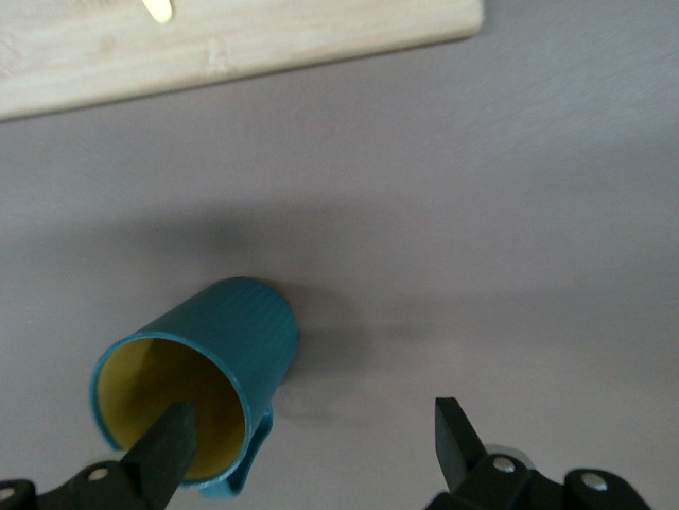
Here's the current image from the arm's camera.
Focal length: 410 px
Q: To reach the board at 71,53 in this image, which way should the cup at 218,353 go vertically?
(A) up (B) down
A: (A) up
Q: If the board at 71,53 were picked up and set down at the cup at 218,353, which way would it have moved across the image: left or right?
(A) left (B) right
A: (B) right
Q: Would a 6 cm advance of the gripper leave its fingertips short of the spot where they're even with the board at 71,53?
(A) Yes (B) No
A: (A) Yes
